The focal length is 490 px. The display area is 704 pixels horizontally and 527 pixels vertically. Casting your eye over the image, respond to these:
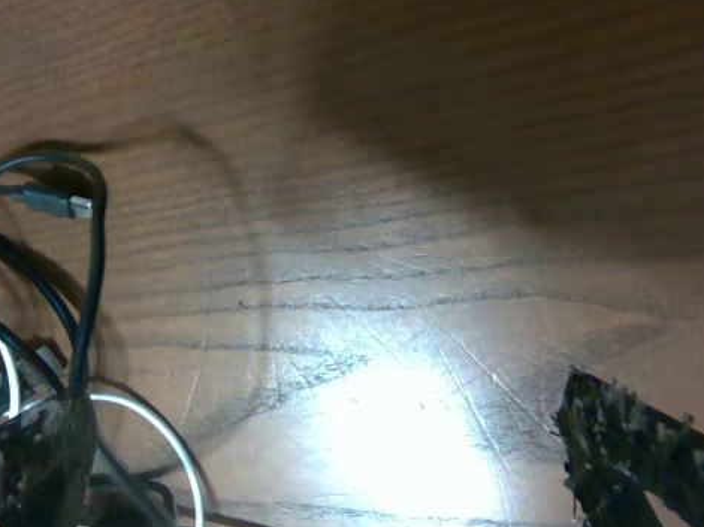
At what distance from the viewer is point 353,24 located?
0.445ft

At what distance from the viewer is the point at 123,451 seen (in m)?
0.183

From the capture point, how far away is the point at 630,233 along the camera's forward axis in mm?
138

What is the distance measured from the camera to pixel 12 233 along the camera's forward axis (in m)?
0.168

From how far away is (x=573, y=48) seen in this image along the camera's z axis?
5.10 inches

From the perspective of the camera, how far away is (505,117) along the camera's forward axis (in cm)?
13.5

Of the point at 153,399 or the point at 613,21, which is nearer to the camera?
the point at 613,21

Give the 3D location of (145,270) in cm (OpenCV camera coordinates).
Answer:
(-7.2, 0.3, 16.3)

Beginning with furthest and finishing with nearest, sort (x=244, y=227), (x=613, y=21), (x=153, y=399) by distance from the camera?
(x=153, y=399)
(x=244, y=227)
(x=613, y=21)

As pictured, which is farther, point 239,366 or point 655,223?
point 239,366

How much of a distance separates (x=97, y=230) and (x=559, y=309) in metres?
0.151

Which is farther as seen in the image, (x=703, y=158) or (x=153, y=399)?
(x=153, y=399)

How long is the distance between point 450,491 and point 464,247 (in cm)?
8.3

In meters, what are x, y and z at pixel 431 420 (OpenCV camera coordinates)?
(0.025, 0.051, 0.160)

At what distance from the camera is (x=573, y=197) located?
0.452 ft

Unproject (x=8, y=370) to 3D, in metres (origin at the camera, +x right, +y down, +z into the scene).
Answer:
(-0.126, 0.040, 0.168)

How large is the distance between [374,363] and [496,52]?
9.8 centimetres

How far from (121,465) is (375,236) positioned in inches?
5.37

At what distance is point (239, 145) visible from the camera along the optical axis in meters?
0.148

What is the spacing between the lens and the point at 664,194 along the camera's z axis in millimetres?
134

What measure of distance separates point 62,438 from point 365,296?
0.311 feet

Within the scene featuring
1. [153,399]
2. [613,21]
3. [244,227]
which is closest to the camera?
[613,21]

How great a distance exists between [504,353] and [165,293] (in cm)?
11.3
